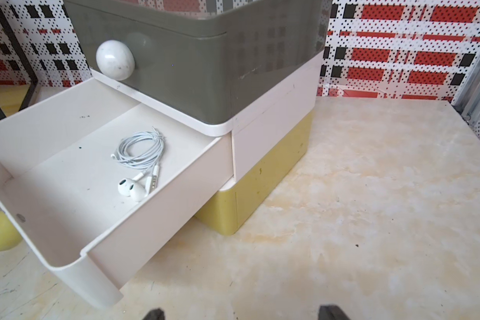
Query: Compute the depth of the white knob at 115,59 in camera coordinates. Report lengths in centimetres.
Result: 21.2 centimetres.
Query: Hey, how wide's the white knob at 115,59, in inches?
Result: 1.1 inches.
